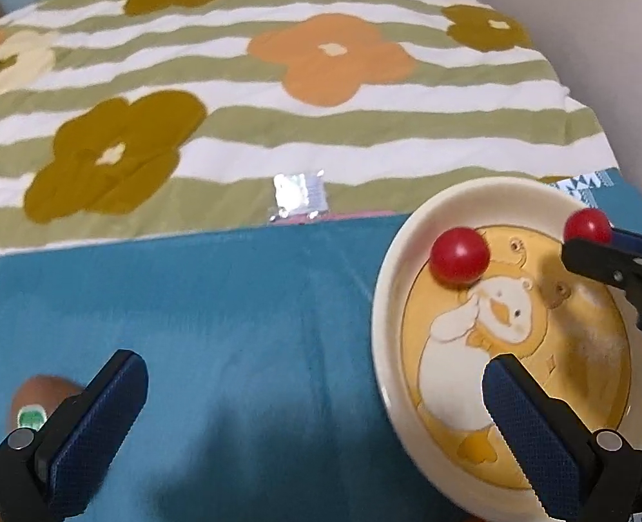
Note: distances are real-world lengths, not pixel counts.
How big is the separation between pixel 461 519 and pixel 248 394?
12.8 centimetres

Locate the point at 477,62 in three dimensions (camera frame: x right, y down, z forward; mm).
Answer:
(302, -375, 649)

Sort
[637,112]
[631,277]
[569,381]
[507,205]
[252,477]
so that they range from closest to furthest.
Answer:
[631,277], [252,477], [569,381], [507,205], [637,112]

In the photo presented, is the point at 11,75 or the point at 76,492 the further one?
the point at 11,75

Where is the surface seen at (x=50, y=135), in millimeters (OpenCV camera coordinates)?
(-444, -201, 517)

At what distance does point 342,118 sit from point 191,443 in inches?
19.80

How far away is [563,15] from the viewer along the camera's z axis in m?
0.73

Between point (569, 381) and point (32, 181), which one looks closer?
point (569, 381)

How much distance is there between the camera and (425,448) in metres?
0.15

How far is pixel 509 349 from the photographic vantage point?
20.2 centimetres

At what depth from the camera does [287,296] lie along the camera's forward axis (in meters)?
0.22

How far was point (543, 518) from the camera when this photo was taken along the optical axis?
13.1 centimetres

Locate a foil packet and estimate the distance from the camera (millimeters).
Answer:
(299, 191), 482 millimeters

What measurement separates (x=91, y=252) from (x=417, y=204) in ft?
1.25

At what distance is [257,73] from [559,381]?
0.59m

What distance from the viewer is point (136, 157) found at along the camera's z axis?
495 millimetres

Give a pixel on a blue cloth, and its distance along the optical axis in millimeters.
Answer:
(223, 311), 211 millimeters

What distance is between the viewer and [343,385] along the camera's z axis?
19.4 centimetres

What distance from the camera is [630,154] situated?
26.49 inches
